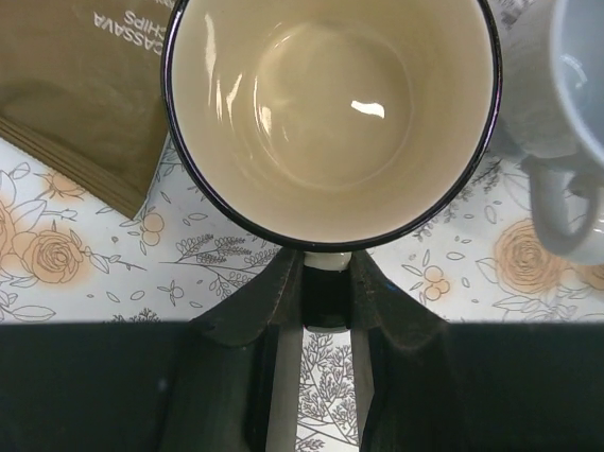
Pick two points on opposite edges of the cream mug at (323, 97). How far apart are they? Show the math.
Real size ≈ 8.4 cm
Edges: (164, 97), (498, 97)
Size in pixels = 498 − 164 = 334 px
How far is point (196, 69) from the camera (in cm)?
10.7
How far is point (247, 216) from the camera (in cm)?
10.5
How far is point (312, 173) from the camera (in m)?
0.119
